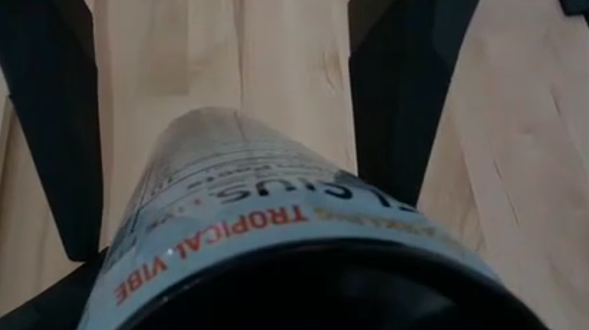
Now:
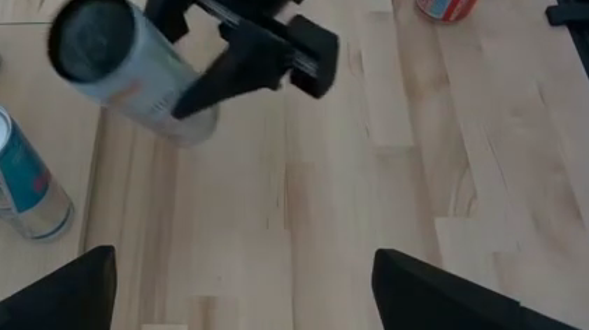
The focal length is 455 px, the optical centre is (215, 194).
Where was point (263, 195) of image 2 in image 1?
hidden
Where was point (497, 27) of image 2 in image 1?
[501, 17]
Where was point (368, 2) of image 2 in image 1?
out of view
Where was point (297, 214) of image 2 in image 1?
hidden
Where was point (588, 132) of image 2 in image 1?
out of view
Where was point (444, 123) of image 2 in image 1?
[442, 145]
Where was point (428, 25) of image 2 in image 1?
hidden
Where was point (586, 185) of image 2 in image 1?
out of view
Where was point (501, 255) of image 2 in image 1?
hidden
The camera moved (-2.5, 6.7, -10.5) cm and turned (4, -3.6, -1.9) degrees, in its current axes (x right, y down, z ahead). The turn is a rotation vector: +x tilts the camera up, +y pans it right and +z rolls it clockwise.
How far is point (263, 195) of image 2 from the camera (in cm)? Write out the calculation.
Same point in image 1: hidden, so can't triangulate
Estimated depth ~ 45.3 cm
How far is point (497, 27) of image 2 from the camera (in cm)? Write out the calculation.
Same point in image 1: (501, 17)
Lens distortion: small
Without the rotation = (501, 17) rotated by (-4, 3.6, 1.9) degrees = (540, 56)
Parallax in x = 540 - 497 = 43 px
Pixels from centre = 540 - 215 = 325 px
Depth = (focal length * move right - pixels from centre * move ahead) / parallax = (455 * (-2.5) - 325 * (-10.5)) / 43 = (-1137.5 - (-3412.5)) / 43 = 2275 / 43 = 52.9 cm
